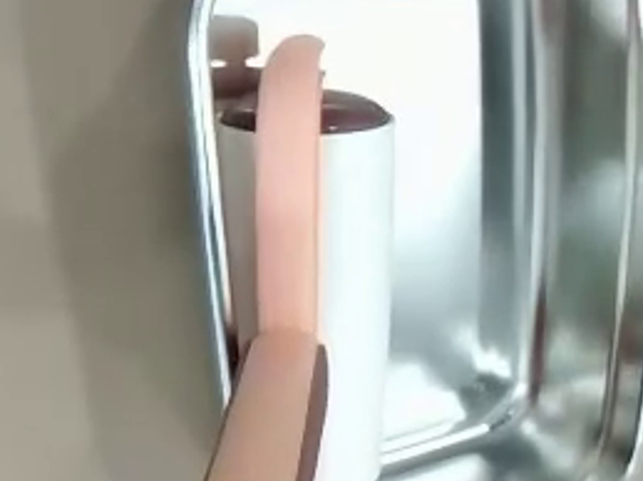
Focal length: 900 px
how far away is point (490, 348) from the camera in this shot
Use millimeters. 294 mm
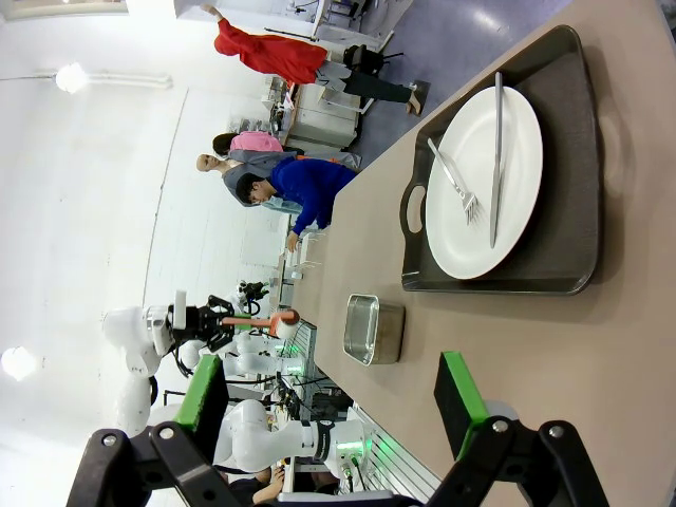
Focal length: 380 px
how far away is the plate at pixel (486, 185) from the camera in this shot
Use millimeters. 465 mm
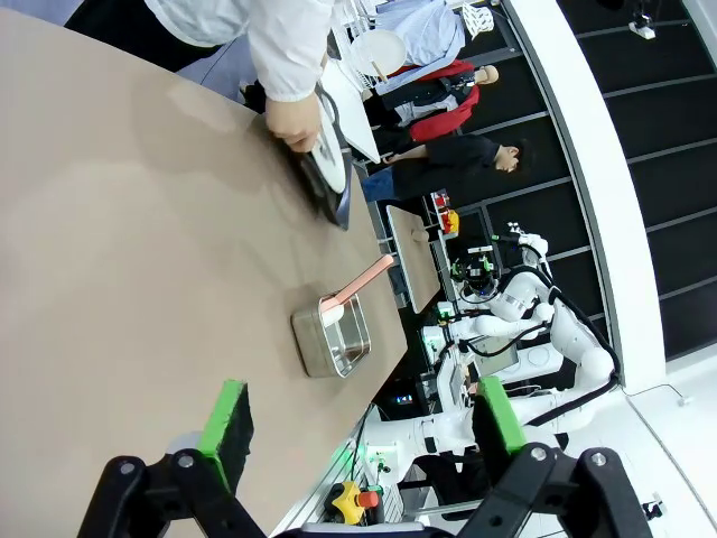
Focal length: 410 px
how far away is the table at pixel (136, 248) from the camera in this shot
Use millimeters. 355 mm
